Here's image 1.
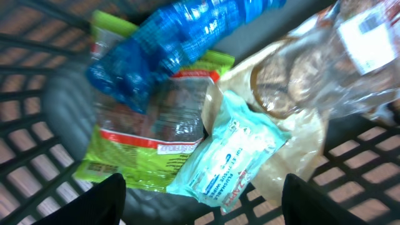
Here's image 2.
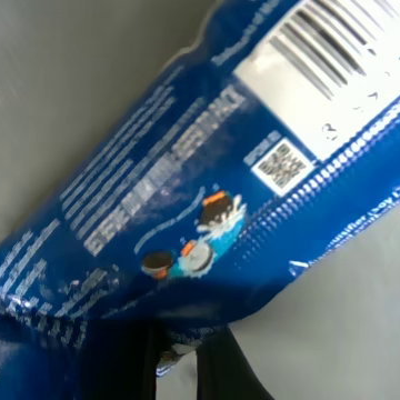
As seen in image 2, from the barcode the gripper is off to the left.
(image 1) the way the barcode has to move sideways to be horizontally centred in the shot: left.
